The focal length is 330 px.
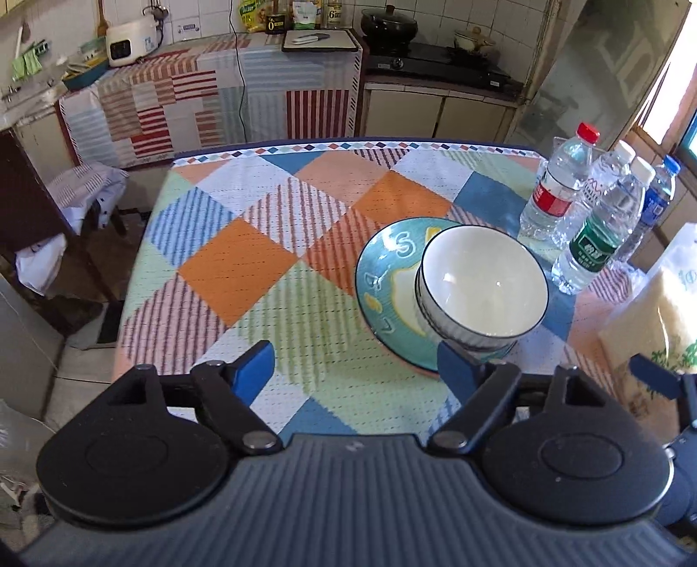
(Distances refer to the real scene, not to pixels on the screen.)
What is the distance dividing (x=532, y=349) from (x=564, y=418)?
1.157 ft

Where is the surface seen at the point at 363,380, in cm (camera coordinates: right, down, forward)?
(1.2, 11.7, 32.7)

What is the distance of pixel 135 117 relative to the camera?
103.2 centimetres

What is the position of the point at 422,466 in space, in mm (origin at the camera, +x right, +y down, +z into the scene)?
(13, 36, 50)

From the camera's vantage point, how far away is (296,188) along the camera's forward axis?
50.0cm

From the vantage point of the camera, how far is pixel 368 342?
0.355 metres

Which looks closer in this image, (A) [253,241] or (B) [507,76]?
(A) [253,241]

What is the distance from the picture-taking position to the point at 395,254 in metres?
0.388

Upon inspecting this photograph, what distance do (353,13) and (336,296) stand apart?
1.481 meters

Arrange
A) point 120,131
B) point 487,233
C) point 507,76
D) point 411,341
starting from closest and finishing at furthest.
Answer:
point 487,233, point 411,341, point 120,131, point 507,76

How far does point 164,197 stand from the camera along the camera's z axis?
476mm

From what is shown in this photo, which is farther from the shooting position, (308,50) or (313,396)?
(308,50)

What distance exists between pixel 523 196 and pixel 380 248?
1.130ft

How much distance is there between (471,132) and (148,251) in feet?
4.698

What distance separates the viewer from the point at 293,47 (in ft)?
3.089

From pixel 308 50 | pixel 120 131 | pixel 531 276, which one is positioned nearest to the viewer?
pixel 531 276

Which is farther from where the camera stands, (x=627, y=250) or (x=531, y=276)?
(x=627, y=250)

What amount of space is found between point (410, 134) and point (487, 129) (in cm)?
39.3

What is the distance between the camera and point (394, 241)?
0.391 m

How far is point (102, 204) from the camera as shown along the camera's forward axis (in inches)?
38.12

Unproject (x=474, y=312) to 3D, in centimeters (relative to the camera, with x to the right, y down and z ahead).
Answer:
(10.9, 3.9, 27.4)

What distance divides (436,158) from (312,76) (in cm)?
78.2

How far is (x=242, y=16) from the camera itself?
3.621ft
